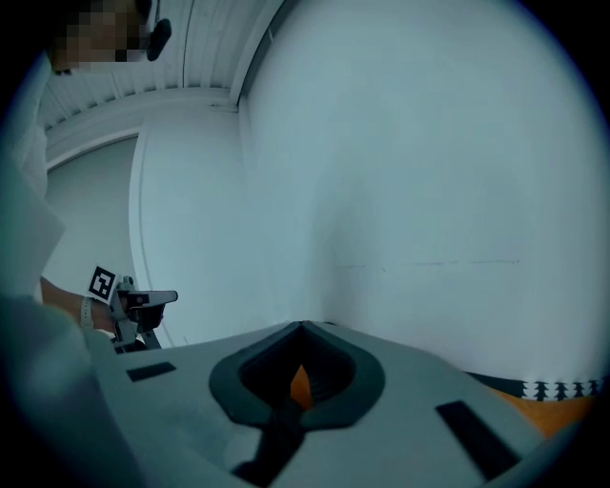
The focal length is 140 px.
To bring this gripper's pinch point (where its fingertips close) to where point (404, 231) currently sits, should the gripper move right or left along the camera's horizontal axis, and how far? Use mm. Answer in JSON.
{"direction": "right", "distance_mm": 249}

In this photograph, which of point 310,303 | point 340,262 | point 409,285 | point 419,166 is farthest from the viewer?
point 310,303

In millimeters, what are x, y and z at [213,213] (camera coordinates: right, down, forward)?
(-716, -252, 999)

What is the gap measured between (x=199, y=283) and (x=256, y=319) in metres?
0.534

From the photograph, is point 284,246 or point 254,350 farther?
point 284,246

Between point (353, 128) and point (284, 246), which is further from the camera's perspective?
point (284, 246)

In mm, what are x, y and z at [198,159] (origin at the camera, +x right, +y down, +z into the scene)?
(-901, -723, 940)

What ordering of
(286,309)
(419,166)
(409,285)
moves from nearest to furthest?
(419,166)
(409,285)
(286,309)

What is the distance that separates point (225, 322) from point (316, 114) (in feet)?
4.586

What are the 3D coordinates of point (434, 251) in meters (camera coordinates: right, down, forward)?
(0.285, 0.013, 0.255)

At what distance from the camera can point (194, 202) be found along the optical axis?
92.6 cm

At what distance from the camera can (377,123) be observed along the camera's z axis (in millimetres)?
295

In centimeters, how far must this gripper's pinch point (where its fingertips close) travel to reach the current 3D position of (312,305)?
65.8

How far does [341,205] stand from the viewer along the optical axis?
1.514ft

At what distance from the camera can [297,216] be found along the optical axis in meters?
0.682

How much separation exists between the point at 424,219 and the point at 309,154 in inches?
19.31

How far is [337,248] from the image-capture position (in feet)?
1.675

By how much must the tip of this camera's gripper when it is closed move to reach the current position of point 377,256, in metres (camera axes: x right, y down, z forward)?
(0.213, -0.020, 0.276)

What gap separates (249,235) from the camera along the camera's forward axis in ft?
3.695

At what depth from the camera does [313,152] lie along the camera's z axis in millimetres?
519

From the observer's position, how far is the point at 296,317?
0.876m

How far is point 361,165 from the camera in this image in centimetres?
37.0

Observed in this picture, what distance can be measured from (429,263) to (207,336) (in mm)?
1370

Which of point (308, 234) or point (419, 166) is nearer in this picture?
point (419, 166)

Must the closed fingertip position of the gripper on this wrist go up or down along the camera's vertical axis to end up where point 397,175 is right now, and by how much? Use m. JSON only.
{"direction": "up", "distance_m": 0.223}

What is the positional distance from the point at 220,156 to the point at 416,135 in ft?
4.578

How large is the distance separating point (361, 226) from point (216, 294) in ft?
3.568
